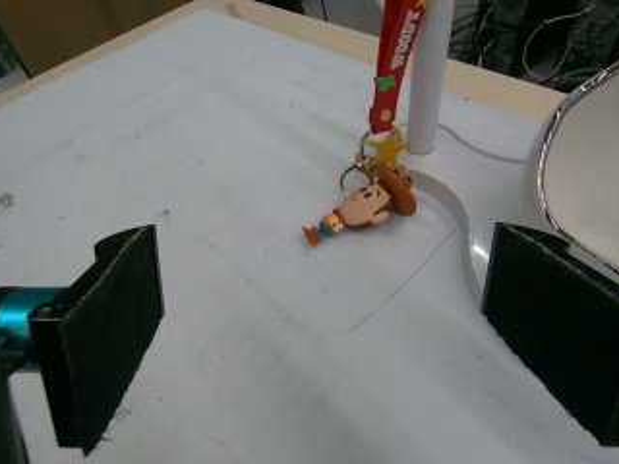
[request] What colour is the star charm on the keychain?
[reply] Yellow
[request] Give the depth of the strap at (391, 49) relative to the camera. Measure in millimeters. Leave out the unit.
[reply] 227
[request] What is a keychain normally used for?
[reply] It is used to hold keys together and make them easier to carry or find.
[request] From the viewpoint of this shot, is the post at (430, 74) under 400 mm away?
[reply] yes
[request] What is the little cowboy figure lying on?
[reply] The little cowboy figure is lying on a white tabletop.
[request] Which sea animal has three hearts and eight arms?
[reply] An octopus
